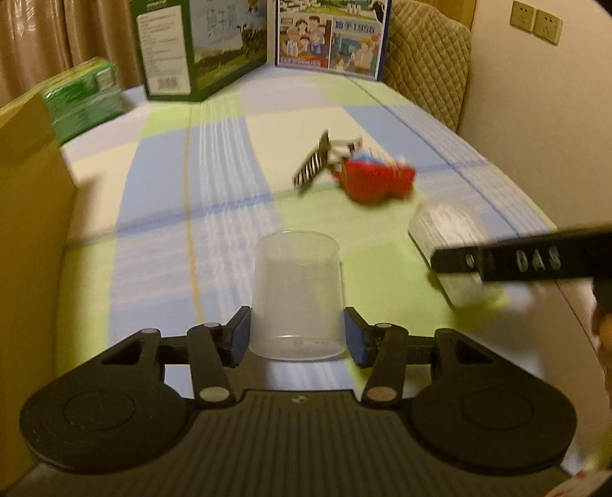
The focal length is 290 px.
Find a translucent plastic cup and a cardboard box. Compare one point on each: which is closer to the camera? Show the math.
Translucent plastic cup: at (298, 306), depth ≈ 13.8 cm
Cardboard box: at (194, 47), depth ≈ 32.5 cm
Compare the depths: 13.8 < 32.5
Answer: translucent plastic cup
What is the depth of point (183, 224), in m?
0.226
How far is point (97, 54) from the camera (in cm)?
84.3
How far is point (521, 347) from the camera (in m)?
0.155
